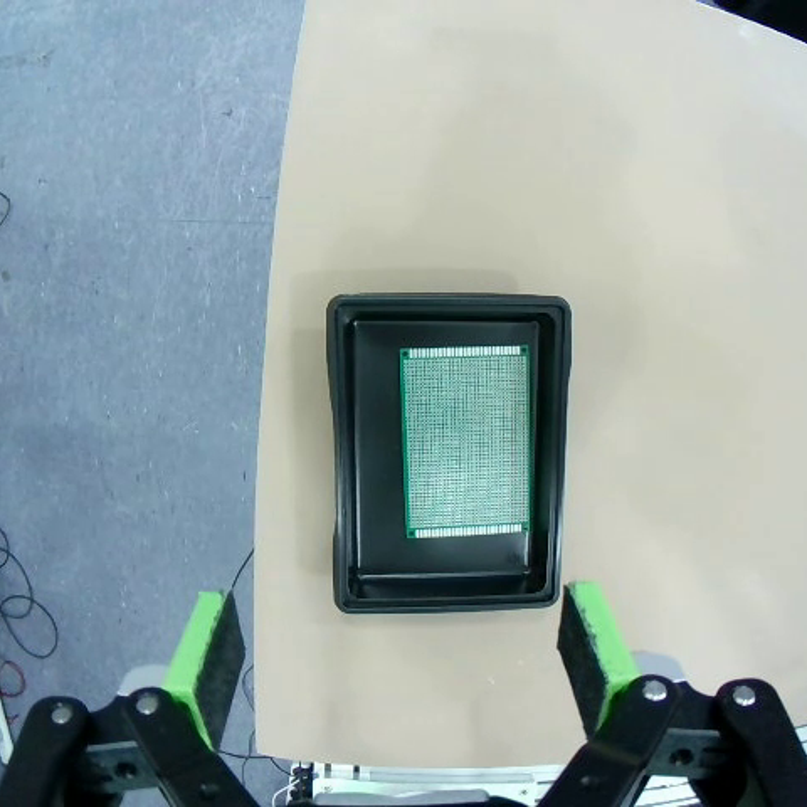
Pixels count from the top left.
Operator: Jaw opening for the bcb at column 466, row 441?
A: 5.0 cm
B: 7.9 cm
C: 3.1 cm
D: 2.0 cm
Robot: B: 7.9 cm
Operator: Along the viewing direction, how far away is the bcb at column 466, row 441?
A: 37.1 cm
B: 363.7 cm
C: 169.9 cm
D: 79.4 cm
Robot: A: 37.1 cm
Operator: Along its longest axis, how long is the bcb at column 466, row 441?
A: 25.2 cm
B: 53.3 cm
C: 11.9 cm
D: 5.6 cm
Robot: C: 11.9 cm
